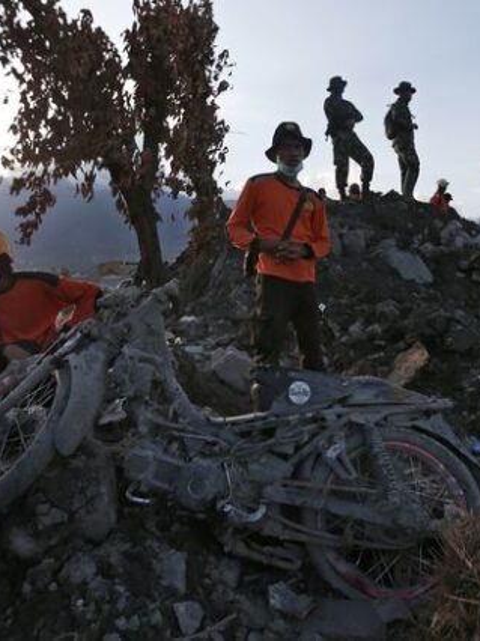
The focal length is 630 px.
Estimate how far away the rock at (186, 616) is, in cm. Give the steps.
Opposite edges: (187, 600), (187, 635)
Physical size ≈ 14.5 cm
Size in the image = 635 − 600 = 35 px
Depth = focal length × physical size / size in the image = 630 × 14.5 / 35 = 261.0 cm
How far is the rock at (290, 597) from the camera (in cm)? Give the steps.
Opposite edges: (268, 587), (310, 610)
Physical size ≈ 20.8 cm
Size in the image = √((310 − 268)² + (610 − 587)²) = 48 px
Depth = focal length × physical size / size in the image = 630 × 20.8 / 48 = 273.0 cm
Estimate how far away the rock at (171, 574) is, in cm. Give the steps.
Opposite edges: (174, 549), (174, 592)
Physical size ≈ 19.1 cm
Size in the image = 592 − 549 = 43 px
Depth = focal length × physical size / size in the image = 630 × 19.1 / 43 = 279.8 cm
